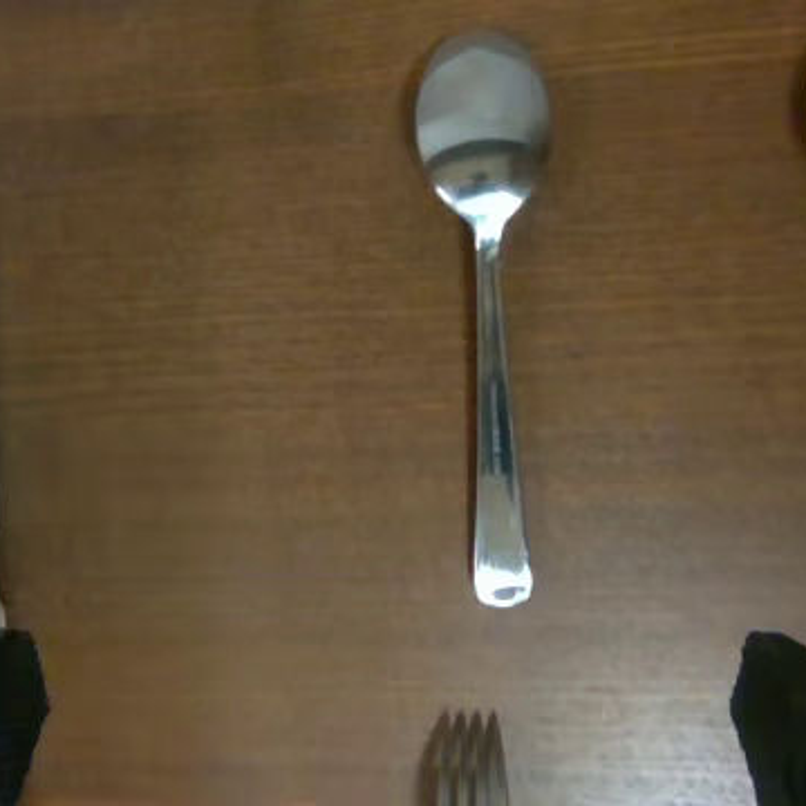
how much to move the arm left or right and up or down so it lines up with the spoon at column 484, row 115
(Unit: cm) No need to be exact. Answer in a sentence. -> Pointing the fingers straight at the spoon at column 484, row 115 calls for a shift of 3 cm to the right and 6 cm up.
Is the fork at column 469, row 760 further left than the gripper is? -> no
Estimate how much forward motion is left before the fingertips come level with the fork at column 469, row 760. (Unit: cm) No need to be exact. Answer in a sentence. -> In the gripper's forward direction, the gap from the tips to the fork at column 469, row 760 measures 11 cm.
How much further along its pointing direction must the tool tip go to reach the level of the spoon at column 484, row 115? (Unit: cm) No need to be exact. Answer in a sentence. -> In the pointing direction, the distance still to close between the jaws and the spoon at column 484, row 115 is 17 cm.
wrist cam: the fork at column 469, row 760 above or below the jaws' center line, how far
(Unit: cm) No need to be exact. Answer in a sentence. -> From the hand camera's perspective, the fork at column 469, row 760 is offset from the gripper centerline by 15 cm down.
